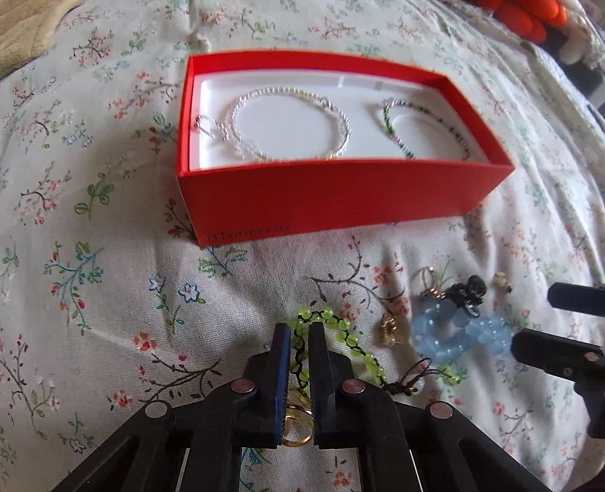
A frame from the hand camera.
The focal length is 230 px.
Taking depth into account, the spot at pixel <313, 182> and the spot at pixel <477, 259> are 132 mm apart.
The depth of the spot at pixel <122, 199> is 129 mm.
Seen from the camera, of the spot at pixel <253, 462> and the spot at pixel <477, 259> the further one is the spot at pixel <477, 259>.
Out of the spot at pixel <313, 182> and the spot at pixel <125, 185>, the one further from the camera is the spot at pixel <125, 185>.
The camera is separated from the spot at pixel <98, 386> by 96 mm.
